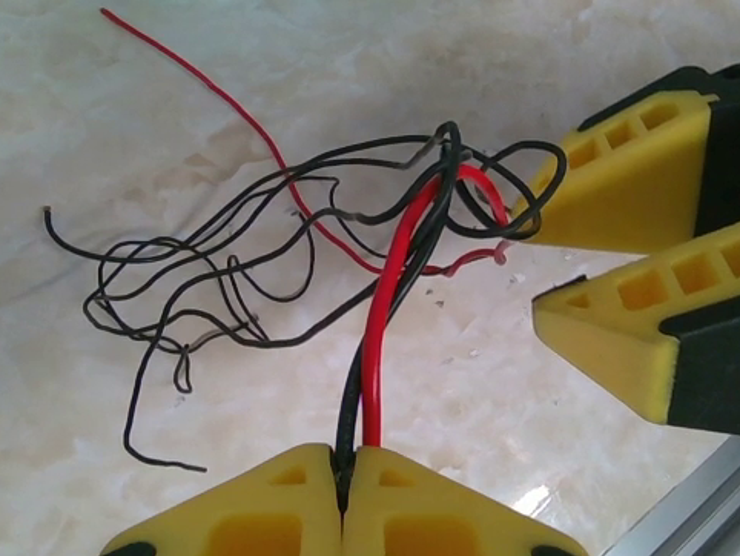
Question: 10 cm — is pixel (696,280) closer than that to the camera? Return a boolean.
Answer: False

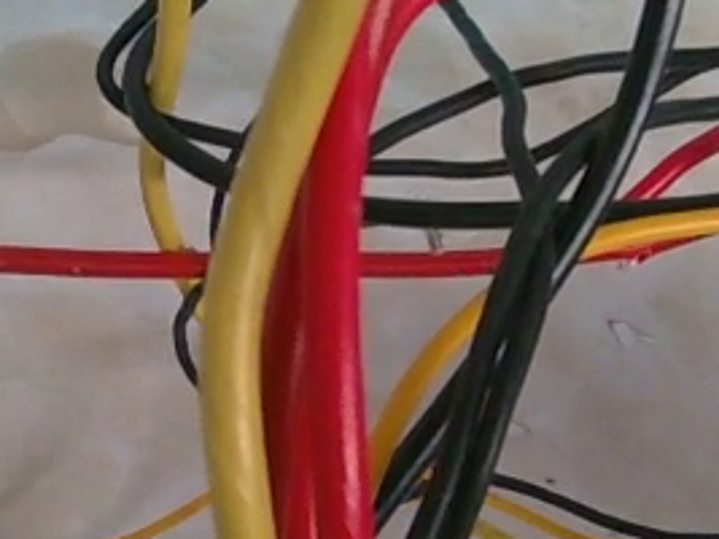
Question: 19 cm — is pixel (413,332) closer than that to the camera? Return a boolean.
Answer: False

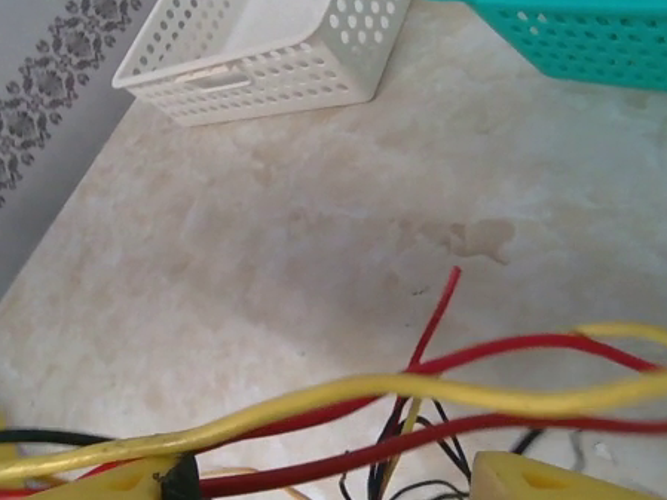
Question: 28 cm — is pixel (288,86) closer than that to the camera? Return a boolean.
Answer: False

